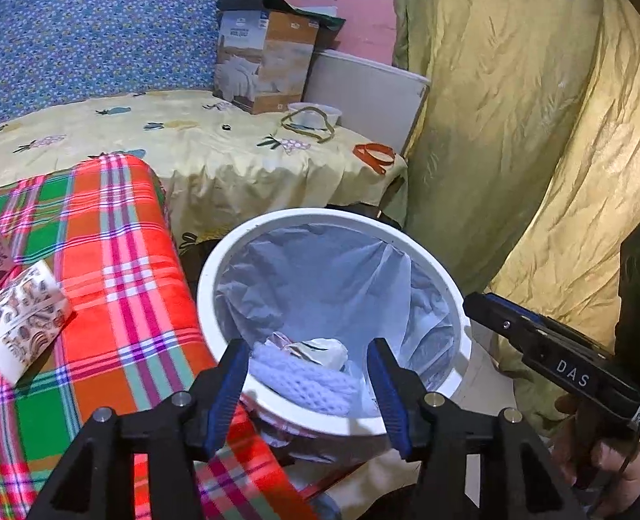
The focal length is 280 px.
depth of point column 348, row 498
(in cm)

The depth is 48.8 cm.

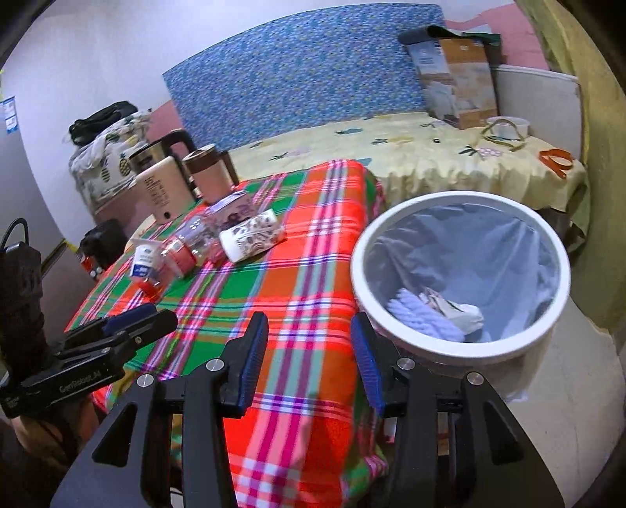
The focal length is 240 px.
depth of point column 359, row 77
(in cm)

The depth is 113.2 cm.

